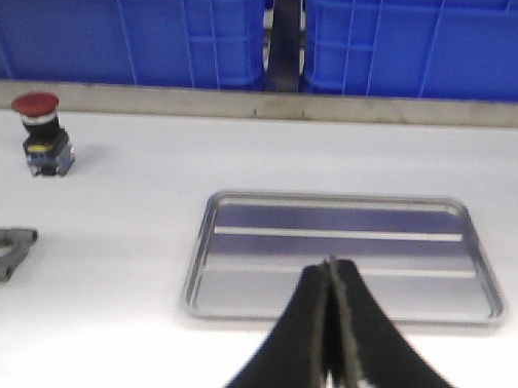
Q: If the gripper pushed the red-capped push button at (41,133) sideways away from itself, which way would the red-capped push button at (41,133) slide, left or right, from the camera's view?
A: left
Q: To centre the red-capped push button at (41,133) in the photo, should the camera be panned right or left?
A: left
